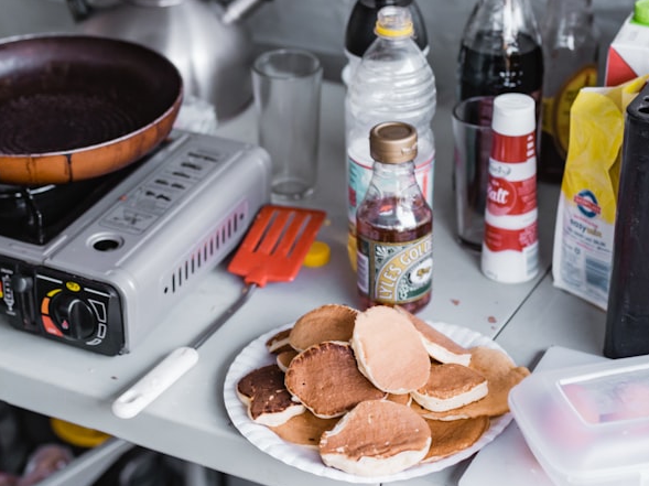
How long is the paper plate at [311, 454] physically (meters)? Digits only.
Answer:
0.23
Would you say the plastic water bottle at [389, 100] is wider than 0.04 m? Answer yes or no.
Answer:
Yes
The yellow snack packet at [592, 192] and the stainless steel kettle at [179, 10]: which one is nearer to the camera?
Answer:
yellow snack packet
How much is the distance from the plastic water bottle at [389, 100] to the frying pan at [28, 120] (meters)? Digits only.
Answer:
0.34
